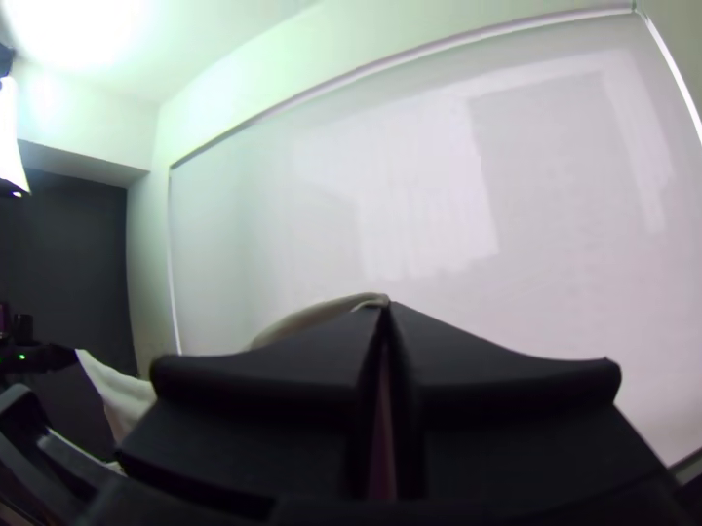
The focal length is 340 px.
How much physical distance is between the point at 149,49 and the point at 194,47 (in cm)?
24.6

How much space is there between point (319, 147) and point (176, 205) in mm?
776

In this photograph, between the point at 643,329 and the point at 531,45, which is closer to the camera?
the point at 643,329

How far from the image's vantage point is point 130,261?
1.581 meters

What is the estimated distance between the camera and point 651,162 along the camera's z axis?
0.506 m

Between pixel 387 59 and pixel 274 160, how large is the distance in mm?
473

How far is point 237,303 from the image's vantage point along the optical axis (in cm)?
109.4

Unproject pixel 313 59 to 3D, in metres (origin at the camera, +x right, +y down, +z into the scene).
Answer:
(-0.142, -0.671, 0.968)

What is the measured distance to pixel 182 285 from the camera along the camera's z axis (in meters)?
1.275

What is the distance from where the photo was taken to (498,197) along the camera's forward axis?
0.698 m

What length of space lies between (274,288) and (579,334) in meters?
0.841

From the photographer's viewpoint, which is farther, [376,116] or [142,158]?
[142,158]

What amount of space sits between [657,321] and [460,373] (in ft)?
2.693

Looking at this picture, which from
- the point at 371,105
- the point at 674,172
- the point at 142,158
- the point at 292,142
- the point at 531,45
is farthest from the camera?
the point at 142,158

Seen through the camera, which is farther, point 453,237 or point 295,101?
point 295,101

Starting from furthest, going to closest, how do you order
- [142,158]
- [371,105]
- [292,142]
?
[142,158] → [292,142] → [371,105]

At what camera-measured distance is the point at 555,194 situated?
2.079 ft

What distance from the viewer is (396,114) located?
821 mm

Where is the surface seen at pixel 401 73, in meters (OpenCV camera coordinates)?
(0.131, -0.523, 0.814)

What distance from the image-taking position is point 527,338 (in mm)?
664

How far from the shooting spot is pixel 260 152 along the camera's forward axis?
1.059 metres

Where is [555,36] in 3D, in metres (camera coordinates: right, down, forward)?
(0.522, -0.580, 0.598)

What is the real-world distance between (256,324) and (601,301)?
97.1 cm
